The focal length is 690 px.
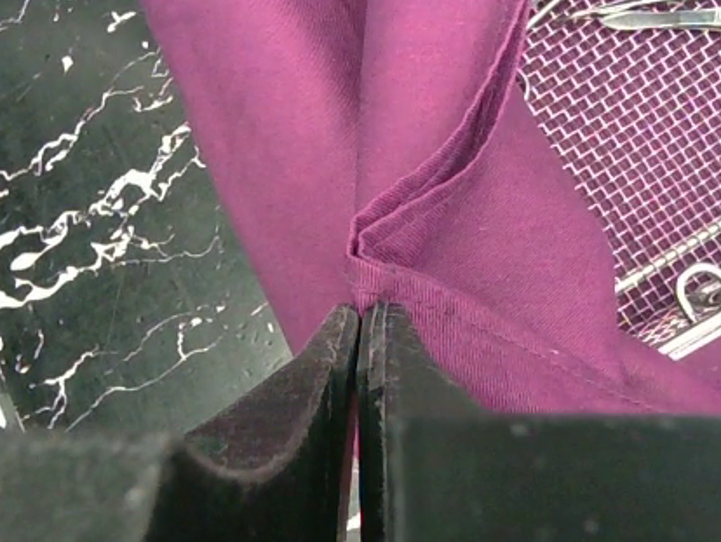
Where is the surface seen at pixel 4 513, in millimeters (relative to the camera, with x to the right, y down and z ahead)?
(-16, 11, 32)

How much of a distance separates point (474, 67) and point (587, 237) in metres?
0.064

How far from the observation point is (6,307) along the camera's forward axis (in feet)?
1.130

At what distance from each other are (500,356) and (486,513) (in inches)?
5.01

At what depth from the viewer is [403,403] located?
87 millimetres

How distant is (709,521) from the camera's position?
31 millimetres

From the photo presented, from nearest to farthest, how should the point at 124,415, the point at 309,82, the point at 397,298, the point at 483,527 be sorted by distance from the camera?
the point at 483,527 < the point at 397,298 < the point at 309,82 < the point at 124,415

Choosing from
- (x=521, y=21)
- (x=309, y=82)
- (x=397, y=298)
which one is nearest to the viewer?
(x=397, y=298)

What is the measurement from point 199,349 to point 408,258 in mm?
184

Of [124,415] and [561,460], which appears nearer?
[561,460]

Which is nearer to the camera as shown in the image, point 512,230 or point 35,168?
point 512,230

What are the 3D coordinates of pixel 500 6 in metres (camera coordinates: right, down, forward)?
(0.036, -0.068, 0.171)

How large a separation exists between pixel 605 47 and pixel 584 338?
0.146 m

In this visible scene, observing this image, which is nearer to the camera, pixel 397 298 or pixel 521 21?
pixel 397 298

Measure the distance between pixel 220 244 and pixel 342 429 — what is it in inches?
9.73

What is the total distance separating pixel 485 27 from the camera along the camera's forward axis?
0.563ft

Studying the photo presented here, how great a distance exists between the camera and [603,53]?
0.276 meters

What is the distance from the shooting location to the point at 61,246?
33.8cm

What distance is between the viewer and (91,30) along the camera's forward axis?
1.112 ft

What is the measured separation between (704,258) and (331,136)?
0.153 metres

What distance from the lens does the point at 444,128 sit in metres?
0.169

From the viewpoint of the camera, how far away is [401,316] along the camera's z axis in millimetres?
134

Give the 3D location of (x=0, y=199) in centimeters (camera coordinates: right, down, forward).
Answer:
(-17.8, -3.6, 34.8)
